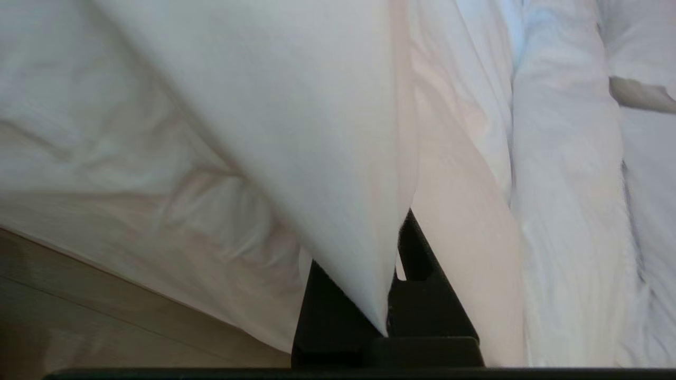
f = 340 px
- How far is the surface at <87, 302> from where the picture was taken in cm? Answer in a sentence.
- The distance between the lens and the surface at <87, 302> is 66 centimeters.
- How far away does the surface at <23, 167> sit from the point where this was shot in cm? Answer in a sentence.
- Along the camera's viewing axis, the surface at <23, 167> is 25 centimeters out.
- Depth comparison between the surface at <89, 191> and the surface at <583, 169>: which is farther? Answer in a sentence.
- For the surface at <89, 191> versus the surface at <583, 169>, the deeper object is the surface at <583, 169>.
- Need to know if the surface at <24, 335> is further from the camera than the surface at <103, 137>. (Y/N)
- Y
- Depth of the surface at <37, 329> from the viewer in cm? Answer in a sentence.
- From the lens, the surface at <37, 329> is about 61 centimeters away.
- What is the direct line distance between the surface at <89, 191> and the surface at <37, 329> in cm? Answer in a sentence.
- The real-world distance between the surface at <89, 191> and the surface at <37, 329> is approximately 56 centimeters.
